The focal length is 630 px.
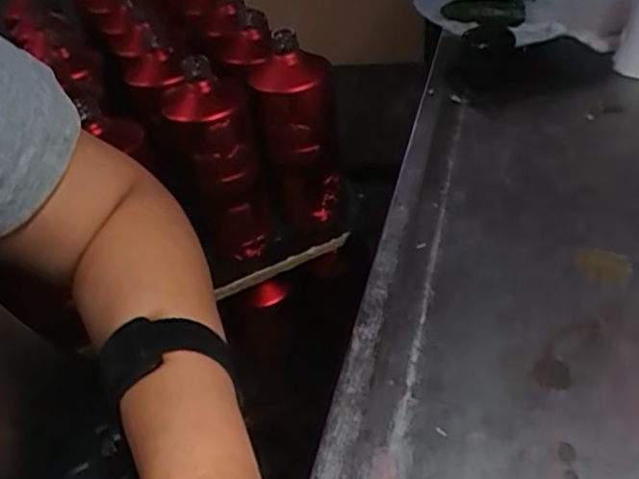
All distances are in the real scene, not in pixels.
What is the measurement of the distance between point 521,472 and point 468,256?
0.188m

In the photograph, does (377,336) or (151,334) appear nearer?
(151,334)

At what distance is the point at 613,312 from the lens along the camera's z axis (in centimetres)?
43.9

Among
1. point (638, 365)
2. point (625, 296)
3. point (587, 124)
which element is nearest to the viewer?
point (638, 365)

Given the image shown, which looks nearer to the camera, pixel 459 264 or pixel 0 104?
pixel 0 104

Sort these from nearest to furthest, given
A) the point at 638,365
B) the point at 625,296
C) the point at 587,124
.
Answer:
the point at 638,365
the point at 625,296
the point at 587,124

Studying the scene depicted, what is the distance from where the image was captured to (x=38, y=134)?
0.941 feet

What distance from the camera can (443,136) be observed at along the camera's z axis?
0.666 meters

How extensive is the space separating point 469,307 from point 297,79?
295 mm

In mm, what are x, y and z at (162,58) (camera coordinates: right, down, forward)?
(-170, -196, 681)

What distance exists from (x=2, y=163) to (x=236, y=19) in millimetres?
531

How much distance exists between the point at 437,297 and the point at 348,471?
0.157m

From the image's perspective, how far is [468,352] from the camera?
1.371 ft

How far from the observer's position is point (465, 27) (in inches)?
33.35

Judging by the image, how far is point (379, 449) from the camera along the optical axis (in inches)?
14.11

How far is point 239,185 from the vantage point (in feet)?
2.179

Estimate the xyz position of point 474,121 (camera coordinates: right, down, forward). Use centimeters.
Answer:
(17.2, -13.0, 69.6)

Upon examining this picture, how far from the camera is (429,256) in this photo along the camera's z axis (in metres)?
0.489

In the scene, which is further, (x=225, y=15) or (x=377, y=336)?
(x=225, y=15)

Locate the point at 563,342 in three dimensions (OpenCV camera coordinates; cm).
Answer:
(16.4, 6.9, 42.2)

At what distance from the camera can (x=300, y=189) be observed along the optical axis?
0.717m

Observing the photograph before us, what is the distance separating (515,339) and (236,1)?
56.8 centimetres

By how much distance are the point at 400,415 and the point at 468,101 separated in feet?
1.435
